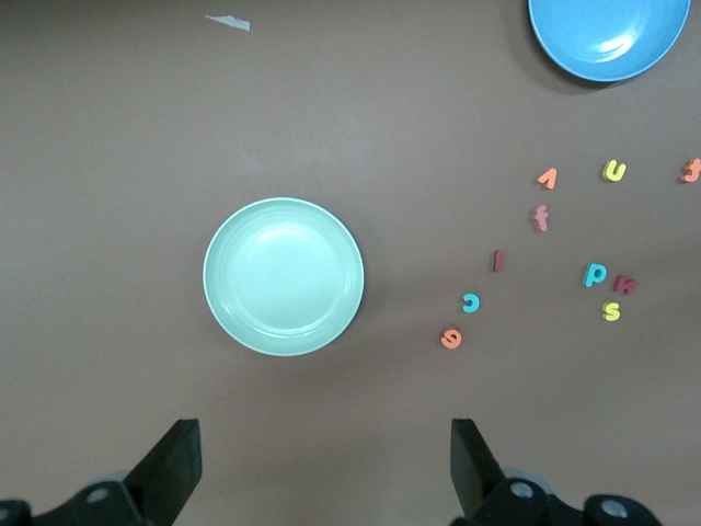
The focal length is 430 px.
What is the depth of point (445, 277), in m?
0.558
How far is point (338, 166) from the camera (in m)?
0.533
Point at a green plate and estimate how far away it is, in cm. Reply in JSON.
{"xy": [284, 276], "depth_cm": 54.1}
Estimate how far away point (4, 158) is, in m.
0.513
